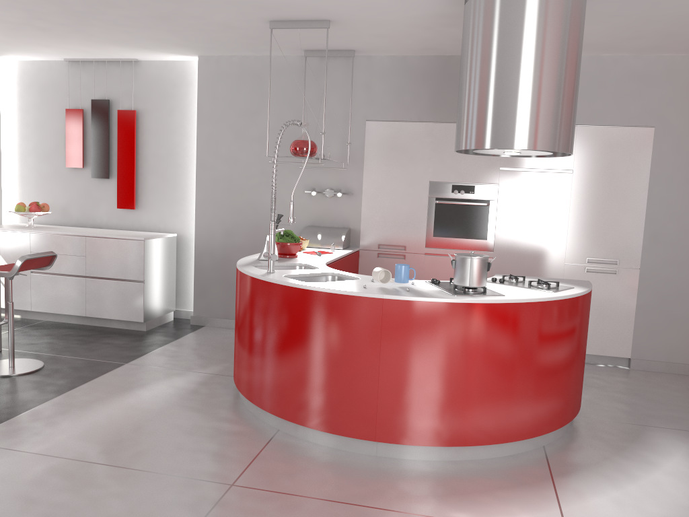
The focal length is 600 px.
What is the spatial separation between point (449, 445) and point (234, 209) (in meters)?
3.39

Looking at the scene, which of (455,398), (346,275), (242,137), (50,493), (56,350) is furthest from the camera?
(242,137)

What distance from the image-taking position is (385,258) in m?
5.46

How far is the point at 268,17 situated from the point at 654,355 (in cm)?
414

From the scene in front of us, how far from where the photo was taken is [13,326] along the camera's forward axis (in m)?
4.31

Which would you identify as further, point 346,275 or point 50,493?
point 346,275

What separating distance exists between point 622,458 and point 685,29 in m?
2.90

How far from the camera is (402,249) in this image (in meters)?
5.43

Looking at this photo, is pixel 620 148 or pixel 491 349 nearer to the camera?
pixel 491 349

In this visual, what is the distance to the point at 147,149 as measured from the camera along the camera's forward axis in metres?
6.10

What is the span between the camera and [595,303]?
5.11 meters

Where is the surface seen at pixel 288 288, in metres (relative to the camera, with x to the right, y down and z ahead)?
(-0.31, 0.17, 3.30)

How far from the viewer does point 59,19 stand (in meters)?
4.61

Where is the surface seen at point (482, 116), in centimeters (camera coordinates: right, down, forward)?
(73, -75, 314)

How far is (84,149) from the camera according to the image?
625cm

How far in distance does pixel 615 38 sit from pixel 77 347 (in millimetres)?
4865

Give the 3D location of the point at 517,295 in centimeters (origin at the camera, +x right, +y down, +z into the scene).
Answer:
(93, 20, 321)

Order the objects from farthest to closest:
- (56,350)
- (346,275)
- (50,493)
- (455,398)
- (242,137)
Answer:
(242,137), (56,350), (346,275), (455,398), (50,493)

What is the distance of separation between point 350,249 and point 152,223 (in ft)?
7.33

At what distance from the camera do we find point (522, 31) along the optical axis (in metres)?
3.01

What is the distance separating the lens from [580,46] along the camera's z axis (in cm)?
314

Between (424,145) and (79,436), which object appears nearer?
(79,436)

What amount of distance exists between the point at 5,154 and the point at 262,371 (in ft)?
15.4
